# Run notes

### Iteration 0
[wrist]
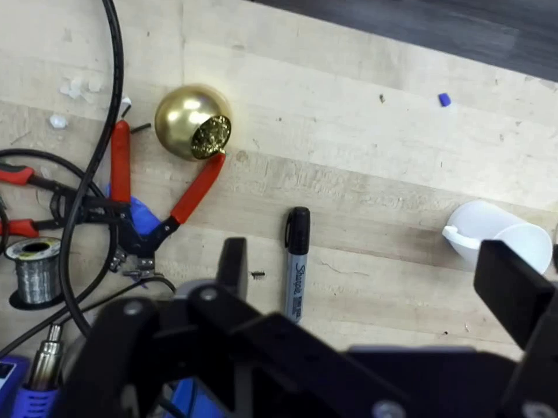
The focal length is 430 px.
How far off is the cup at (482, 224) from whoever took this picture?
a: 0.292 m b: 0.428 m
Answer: b
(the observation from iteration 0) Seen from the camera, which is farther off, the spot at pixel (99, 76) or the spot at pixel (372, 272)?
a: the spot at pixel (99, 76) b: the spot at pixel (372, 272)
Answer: b
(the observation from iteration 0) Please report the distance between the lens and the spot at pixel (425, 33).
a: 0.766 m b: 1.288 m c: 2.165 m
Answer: b

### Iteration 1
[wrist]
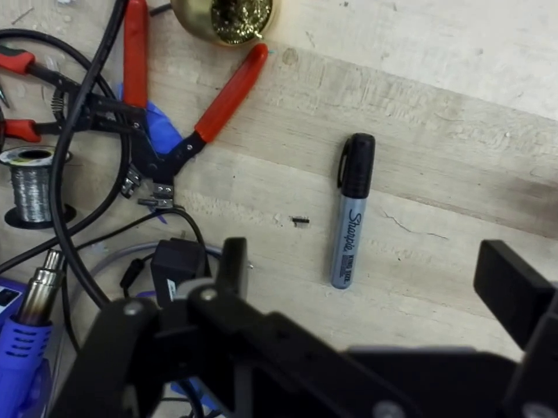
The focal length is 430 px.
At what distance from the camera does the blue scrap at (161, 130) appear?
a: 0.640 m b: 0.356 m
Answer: b
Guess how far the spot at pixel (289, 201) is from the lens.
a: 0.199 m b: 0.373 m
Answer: b
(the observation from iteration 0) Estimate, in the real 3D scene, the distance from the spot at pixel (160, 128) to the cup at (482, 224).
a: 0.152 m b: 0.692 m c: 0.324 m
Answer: c
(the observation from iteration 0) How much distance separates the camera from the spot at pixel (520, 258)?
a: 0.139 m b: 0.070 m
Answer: a
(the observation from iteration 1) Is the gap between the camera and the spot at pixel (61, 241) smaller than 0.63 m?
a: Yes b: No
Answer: a
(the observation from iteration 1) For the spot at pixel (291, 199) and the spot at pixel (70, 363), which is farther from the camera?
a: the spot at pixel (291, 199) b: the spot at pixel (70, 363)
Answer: b
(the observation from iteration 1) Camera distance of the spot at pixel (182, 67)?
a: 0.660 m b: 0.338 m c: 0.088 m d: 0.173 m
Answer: b
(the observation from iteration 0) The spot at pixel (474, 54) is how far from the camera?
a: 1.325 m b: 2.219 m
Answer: a
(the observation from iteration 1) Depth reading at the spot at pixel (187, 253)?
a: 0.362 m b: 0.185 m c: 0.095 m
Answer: a
